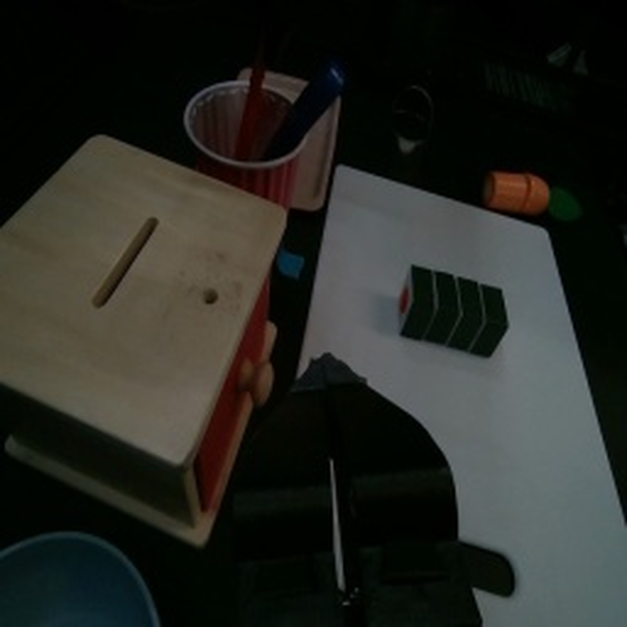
Point to a dark green sushi roll.
Answer: (459,307)
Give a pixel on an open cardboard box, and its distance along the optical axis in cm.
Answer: open cardboard box not found
Which of the two, the wooden box seen at (123,282) or point (446,540), is further from the camera?
Answer: the wooden box seen at (123,282)
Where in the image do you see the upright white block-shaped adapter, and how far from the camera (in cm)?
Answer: no upright white block-shaped adapter visible
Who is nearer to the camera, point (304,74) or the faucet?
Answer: not visible
Say how far the red cup seen at (263,143) is from point (608,424).
Answer: 37.6 cm
